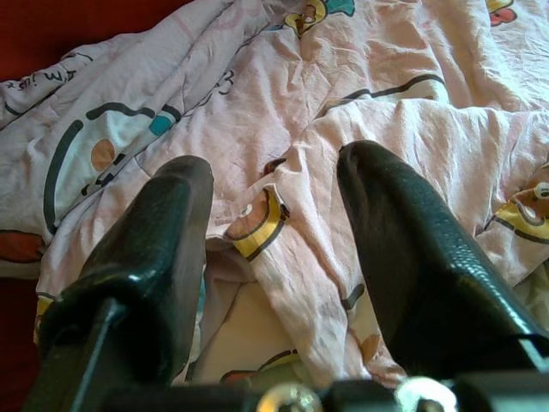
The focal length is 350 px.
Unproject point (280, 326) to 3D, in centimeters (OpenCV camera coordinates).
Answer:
(0.7, 9.2, 25.5)

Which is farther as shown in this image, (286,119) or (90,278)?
(286,119)

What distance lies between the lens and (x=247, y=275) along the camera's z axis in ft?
0.900

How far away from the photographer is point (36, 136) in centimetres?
37.1

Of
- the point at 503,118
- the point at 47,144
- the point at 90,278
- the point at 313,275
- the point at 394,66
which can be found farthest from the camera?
the point at 394,66

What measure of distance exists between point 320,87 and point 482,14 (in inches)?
9.62

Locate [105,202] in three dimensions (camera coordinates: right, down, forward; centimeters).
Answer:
(-17.8, -0.2, 36.7)

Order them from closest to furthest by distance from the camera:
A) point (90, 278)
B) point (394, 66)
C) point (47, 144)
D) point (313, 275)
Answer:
point (90, 278), point (313, 275), point (47, 144), point (394, 66)

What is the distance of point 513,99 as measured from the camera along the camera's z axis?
0.351 metres

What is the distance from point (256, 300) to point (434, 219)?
0.224 metres

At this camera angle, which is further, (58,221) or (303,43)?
(303,43)

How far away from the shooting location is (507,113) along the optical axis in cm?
28.4

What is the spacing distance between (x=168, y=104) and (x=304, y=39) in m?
0.208

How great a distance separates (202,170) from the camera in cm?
8.7

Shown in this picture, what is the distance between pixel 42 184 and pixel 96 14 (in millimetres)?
225

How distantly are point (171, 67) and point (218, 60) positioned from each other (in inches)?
2.55

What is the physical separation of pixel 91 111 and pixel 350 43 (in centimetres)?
33.3

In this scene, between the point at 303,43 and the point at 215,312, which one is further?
the point at 303,43

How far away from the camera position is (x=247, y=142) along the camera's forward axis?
1.261 ft

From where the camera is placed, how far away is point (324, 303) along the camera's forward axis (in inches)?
9.28

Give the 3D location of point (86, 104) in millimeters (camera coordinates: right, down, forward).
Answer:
(-203, -109, 375)

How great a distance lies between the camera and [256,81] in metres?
0.436

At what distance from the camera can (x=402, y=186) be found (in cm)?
6.8
